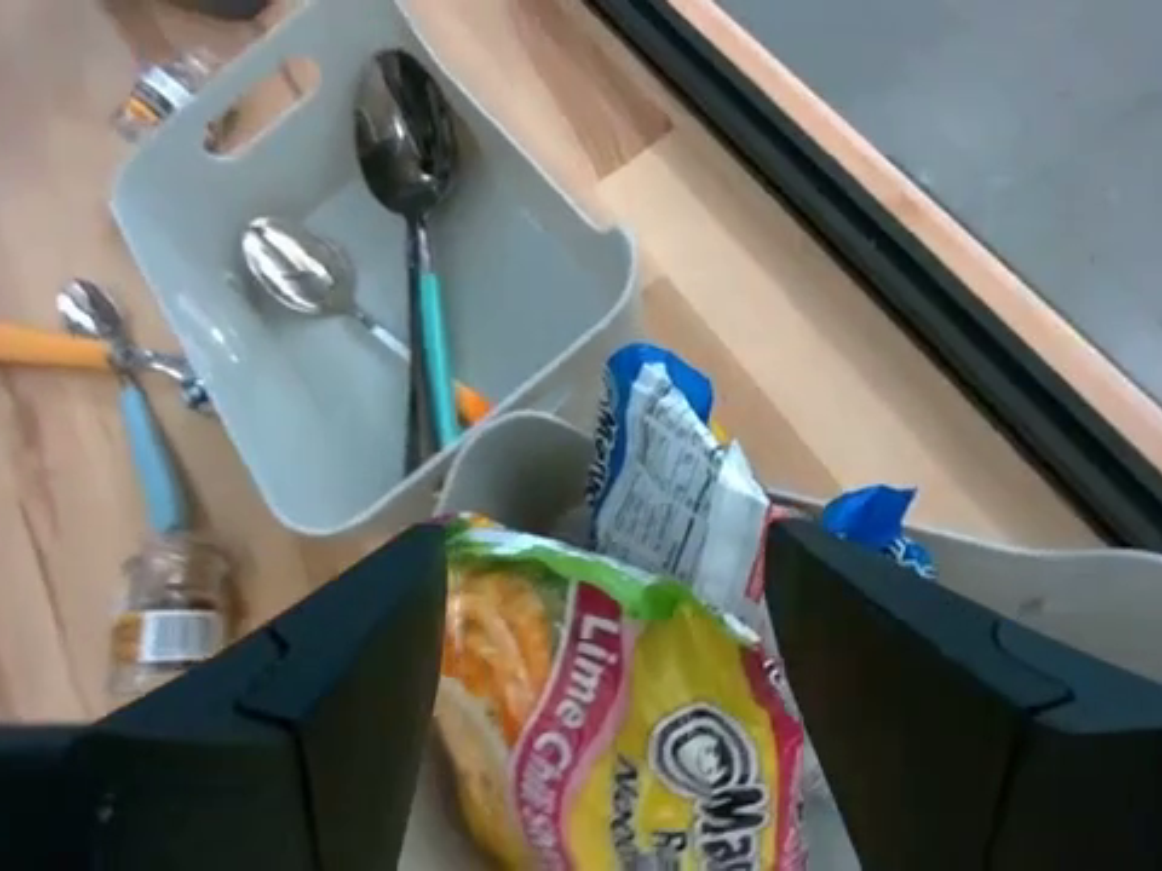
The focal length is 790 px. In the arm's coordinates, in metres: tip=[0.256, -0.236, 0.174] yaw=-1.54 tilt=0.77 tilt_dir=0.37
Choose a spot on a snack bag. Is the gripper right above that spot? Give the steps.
Snack bag: pixel (625, 736)
Where the gripper would land: (690, 618)
Offset right in the image: about -0.017 m
Offset up in the image: about -0.023 m
Image right, in the arm's axes = (cos(yaw), sin(yaw)) = (cos(-1.54), sin(-1.54)) = (0.031, -1.000)
Image up, in the arm's axes = (-sin(yaw), cos(yaw)) = (1.000, 0.031)
Move = offset right * image right + offset up * image up = -0.017 * (0.031, -1.000) + (-0.023) * (1.000, 0.031) = (-0.024, 0.016) m
New position = tip + move = (0.256, -0.236) + (-0.024, 0.016) = (0.232, -0.220) m
Distance to move = sqrt((-0.024)^2 + 0.016^2) = 0.029 m
Lined up (within 0.02 m)? 0.029 >= 0.02, so no
